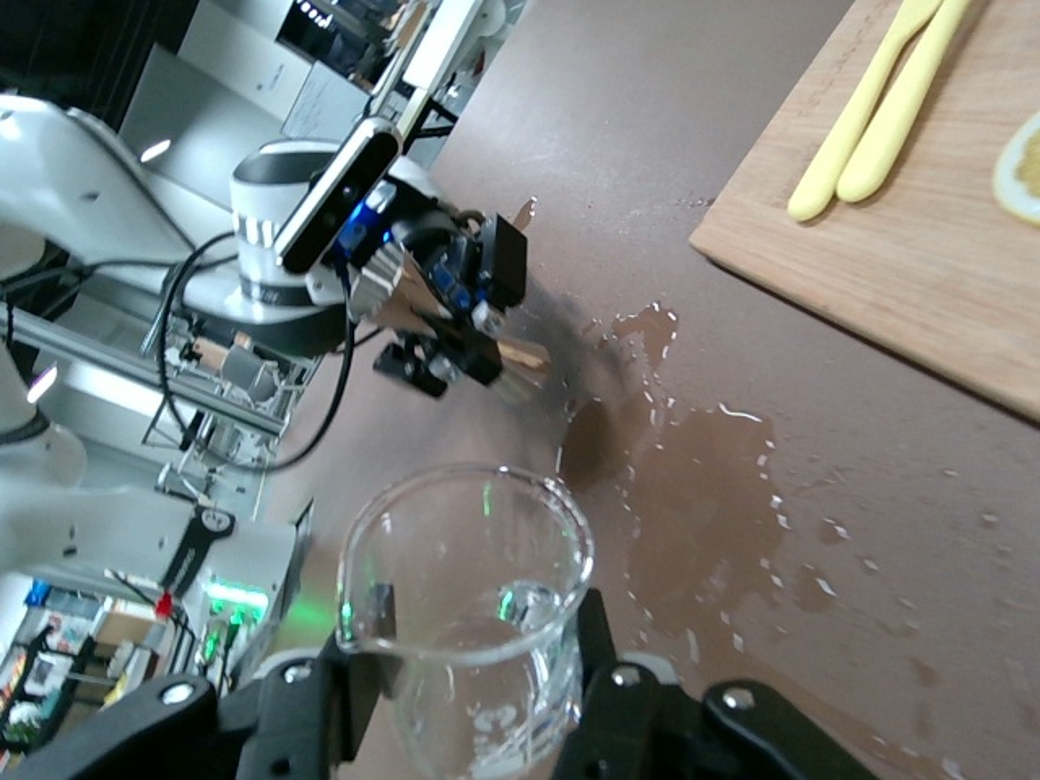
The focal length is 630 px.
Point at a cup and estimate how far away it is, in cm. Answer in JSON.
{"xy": [467, 559], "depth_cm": 16.6}
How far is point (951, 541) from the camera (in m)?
0.203
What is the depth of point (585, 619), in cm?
13.9
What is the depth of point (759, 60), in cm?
42.9
